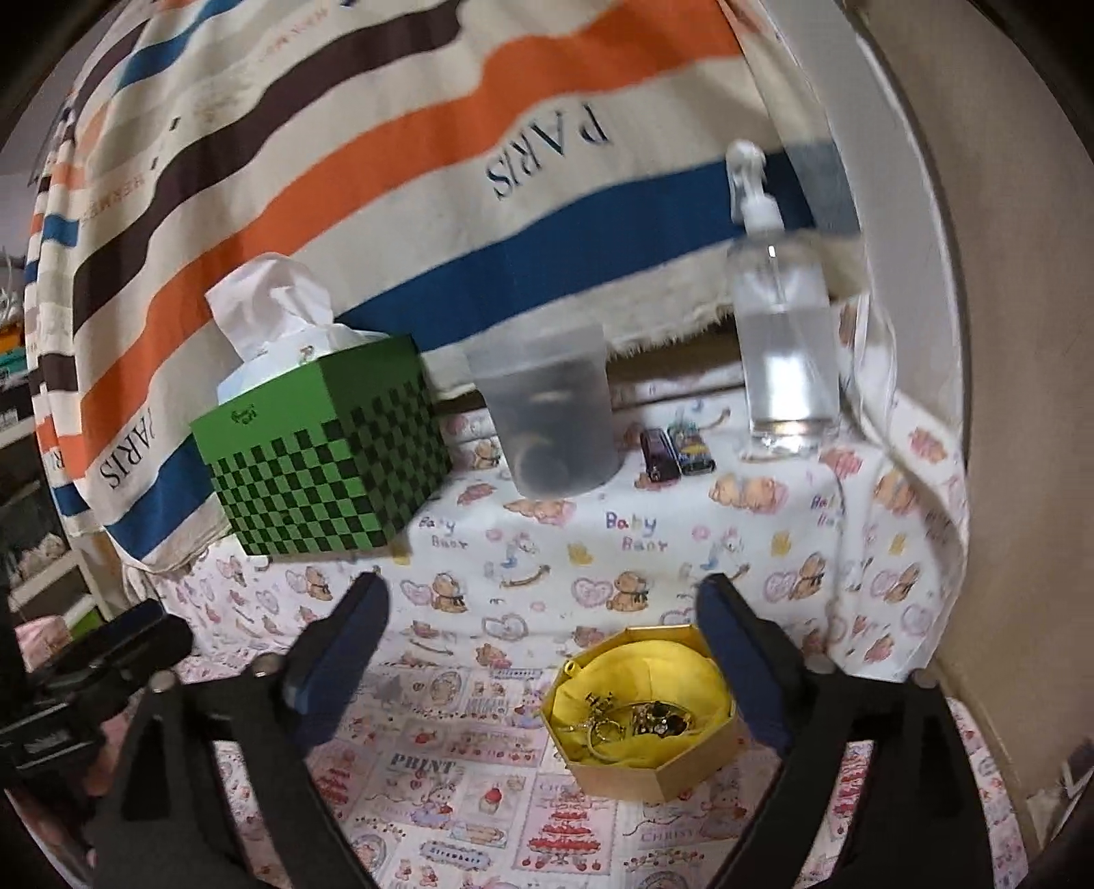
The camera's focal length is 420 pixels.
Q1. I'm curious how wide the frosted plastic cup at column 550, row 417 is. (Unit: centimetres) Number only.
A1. 7.9

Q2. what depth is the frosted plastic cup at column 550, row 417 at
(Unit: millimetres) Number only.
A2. 258

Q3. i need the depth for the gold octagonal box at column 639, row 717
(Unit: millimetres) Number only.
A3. 223

